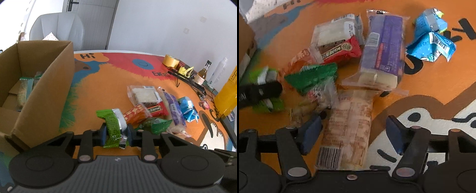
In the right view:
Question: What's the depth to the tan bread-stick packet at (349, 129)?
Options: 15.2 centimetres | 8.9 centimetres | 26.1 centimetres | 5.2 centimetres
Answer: 15.2 centimetres

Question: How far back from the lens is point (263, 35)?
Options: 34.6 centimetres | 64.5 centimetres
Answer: 34.6 centimetres

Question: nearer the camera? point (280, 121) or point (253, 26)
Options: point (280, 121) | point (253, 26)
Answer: point (280, 121)

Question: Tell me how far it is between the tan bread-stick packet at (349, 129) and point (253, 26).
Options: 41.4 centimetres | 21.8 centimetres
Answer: 41.4 centimetres

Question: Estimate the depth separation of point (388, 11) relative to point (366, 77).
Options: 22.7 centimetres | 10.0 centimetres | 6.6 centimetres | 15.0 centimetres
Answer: 10.0 centimetres

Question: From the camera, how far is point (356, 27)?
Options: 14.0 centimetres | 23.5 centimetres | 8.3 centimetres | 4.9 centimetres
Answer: 23.5 centimetres

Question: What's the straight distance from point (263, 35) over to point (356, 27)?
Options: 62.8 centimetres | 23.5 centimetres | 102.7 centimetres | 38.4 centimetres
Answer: 23.5 centimetres

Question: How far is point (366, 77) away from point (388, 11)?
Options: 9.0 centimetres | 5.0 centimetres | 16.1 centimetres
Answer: 16.1 centimetres

